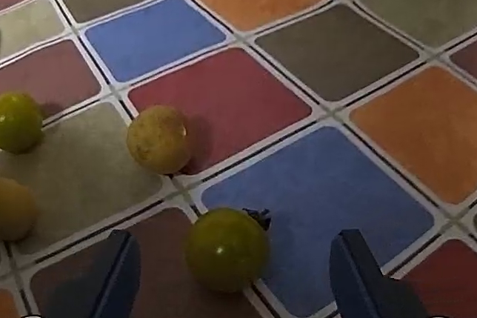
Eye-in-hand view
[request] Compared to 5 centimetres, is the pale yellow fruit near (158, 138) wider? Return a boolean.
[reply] false
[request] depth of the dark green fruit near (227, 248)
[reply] 13.8 centimetres, roughly.
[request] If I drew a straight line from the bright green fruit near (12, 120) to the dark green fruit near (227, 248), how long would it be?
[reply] It's about 12.0 centimetres.
